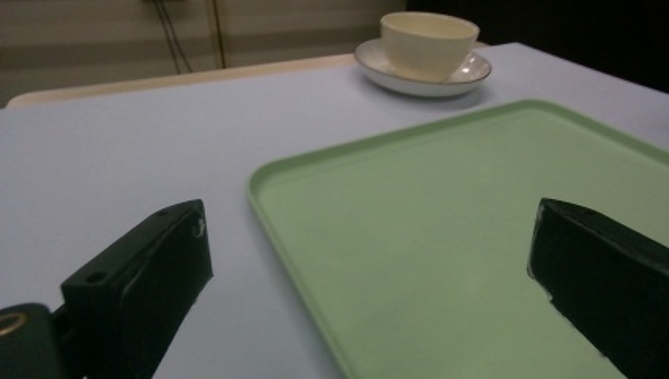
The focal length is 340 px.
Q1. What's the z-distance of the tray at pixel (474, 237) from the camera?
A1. 23.7 cm

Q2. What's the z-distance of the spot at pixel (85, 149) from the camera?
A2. 29.9 cm

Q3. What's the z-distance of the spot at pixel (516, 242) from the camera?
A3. 23.6 cm

